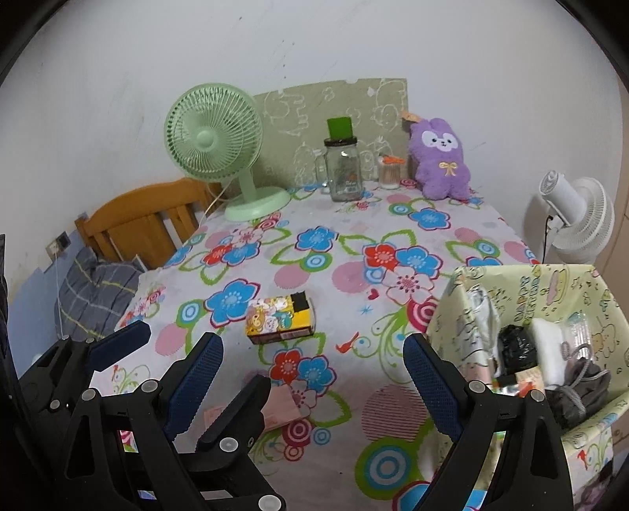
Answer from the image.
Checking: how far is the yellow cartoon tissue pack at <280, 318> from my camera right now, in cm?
Around 25.8 cm.
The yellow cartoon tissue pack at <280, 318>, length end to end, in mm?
About 77 mm, I think.
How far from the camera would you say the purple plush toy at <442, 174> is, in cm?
The camera is 44.2 cm from the purple plush toy at <442, 174>.
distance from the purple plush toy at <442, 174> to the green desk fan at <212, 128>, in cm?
Around 47.5 cm.
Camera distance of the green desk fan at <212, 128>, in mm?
Estimated at 366 mm.
